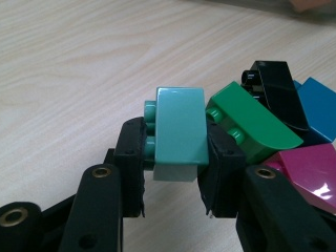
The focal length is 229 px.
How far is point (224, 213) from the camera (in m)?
0.081
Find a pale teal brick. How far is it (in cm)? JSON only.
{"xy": [180, 126], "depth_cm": 9.4}
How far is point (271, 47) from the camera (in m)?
0.187
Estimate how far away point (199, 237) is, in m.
0.122
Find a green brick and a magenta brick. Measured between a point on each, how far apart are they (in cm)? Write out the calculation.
Green brick: pixel (254, 126), depth ≈ 11.8 cm
Magenta brick: pixel (319, 173), depth ≈ 10.7 cm
Gap in the image plane ≈ 3.4 cm
Depth gap = 11.8 - 10.7 = 1.1 cm
Total distance = √(gap in the image plane² + depth gap²) = √(3.4² + 1.1²) = 3.6 cm
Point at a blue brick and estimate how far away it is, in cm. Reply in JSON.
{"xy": [322, 108], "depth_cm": 12.5}
